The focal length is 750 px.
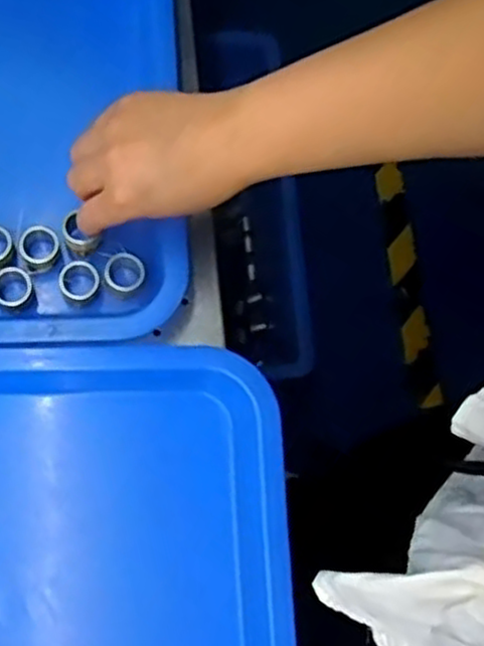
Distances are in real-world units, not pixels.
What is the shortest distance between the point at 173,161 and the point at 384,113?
107 mm

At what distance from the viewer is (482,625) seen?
324 millimetres

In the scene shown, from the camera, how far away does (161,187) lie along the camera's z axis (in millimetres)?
399

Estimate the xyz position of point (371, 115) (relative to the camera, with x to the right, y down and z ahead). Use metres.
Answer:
(0.060, -0.103, 0.385)

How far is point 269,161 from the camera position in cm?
40.1

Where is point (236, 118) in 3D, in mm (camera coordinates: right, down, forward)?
(-5, -108, 397)

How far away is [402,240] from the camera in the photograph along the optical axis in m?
1.319

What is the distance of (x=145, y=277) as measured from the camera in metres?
0.471

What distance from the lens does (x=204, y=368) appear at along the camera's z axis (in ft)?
1.497

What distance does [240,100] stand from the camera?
1.299 ft

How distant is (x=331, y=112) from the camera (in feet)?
1.277

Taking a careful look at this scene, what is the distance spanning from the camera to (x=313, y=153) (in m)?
0.397

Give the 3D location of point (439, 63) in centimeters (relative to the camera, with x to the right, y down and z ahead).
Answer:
(8.7, -12.0, 36.5)
